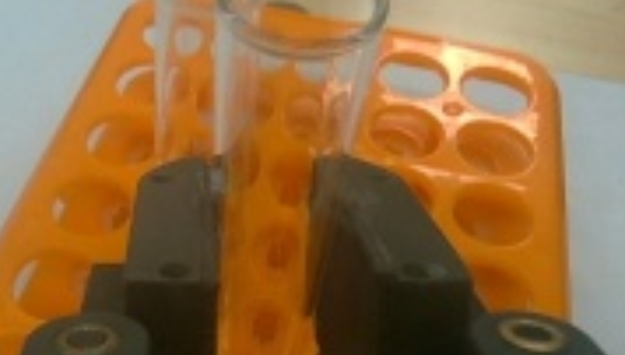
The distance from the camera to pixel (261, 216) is 0.082 m.
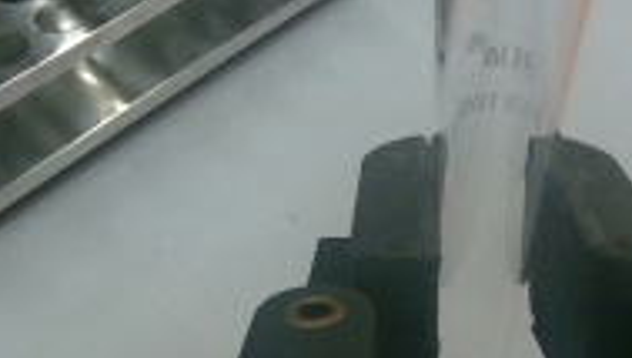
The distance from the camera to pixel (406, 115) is 0.249 m.
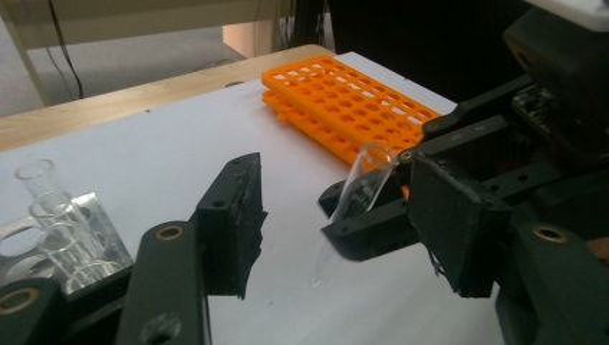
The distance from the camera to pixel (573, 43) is 0.097 m.
